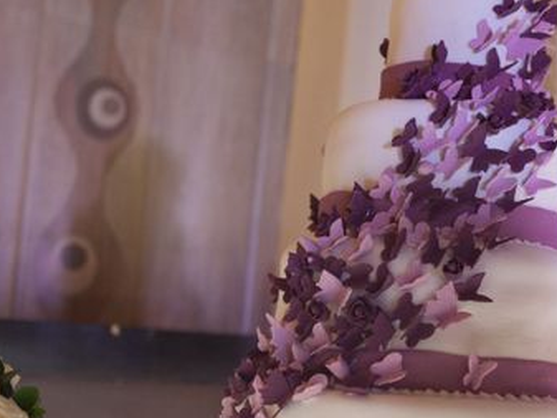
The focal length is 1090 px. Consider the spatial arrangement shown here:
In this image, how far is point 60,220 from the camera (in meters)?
2.68

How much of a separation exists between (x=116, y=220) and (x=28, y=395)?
147 centimetres

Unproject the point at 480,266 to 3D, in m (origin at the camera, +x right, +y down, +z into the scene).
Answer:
(0.24, 0.07, 1.31)

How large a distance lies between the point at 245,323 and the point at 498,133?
165 cm

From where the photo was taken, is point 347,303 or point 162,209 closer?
point 347,303

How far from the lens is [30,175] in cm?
264

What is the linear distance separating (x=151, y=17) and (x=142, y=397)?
96 centimetres

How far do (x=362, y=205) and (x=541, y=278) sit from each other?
239 mm

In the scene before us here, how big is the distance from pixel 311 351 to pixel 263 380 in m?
0.08

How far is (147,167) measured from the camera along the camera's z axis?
2.80 m

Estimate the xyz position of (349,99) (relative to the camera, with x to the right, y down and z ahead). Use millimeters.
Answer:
(202, -309, 3090)

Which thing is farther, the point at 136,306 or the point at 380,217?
the point at 136,306

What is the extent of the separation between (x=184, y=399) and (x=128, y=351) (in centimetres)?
17

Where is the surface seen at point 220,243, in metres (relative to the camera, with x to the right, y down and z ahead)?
(-0.15, 0.09, 2.90)

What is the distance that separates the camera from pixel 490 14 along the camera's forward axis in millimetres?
1458

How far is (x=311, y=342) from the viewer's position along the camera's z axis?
4.26ft

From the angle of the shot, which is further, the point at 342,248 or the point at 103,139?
the point at 103,139

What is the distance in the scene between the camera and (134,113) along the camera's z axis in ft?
9.15

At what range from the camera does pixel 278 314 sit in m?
1.46

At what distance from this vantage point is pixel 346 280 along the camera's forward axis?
1.31 meters

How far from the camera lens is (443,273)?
1.30 m
